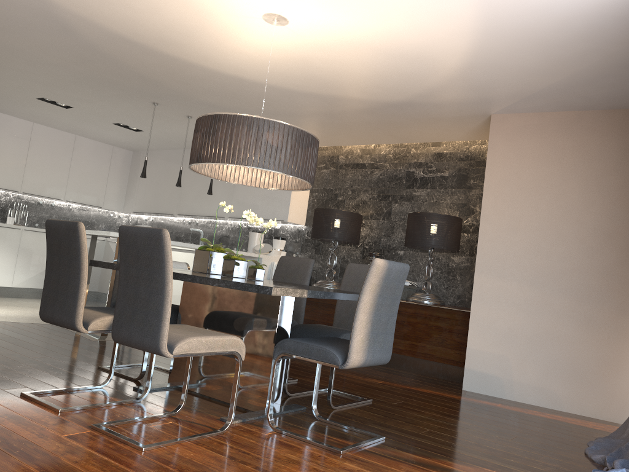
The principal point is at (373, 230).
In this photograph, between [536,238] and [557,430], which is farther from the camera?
[536,238]

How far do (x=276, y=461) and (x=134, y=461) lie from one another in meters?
0.59

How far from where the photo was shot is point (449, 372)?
5156 millimetres

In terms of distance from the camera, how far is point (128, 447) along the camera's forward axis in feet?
7.74

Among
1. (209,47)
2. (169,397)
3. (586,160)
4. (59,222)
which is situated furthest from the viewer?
(586,160)

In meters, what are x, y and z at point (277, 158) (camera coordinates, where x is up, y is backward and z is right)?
(0.42, -3.20, -0.57)

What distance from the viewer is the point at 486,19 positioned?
3285mm

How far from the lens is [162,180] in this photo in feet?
28.0

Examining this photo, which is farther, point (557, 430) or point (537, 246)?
point (537, 246)

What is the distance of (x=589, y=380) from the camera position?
428 centimetres

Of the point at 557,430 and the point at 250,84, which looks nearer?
the point at 557,430

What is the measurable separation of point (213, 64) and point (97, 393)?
278 centimetres

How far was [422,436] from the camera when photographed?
312 centimetres

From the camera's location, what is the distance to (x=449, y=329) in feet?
17.0

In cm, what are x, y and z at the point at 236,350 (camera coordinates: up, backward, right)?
(-60, -273, -70)

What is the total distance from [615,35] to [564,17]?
1.26ft

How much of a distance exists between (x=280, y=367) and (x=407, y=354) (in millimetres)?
2416

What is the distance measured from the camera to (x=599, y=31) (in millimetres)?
3248

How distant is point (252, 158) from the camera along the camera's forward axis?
315 centimetres

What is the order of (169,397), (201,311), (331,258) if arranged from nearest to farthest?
(169,397) → (201,311) → (331,258)

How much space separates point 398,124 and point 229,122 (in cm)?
277

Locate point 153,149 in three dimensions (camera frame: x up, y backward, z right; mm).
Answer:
(1305, -8647, -3530)

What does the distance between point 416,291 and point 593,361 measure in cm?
233
